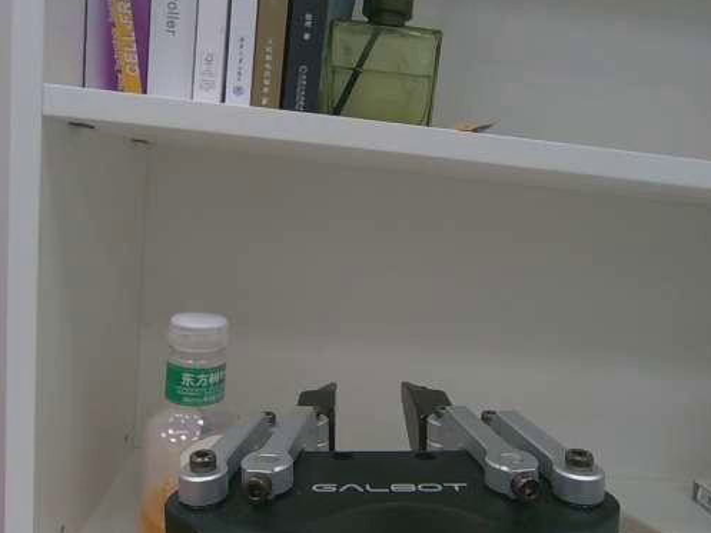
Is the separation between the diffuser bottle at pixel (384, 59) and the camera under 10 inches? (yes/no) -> no
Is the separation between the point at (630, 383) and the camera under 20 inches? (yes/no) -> no
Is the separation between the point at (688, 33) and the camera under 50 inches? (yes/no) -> yes
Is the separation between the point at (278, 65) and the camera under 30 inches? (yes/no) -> yes
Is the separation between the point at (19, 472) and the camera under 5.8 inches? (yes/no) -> no
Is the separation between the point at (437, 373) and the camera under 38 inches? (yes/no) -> yes
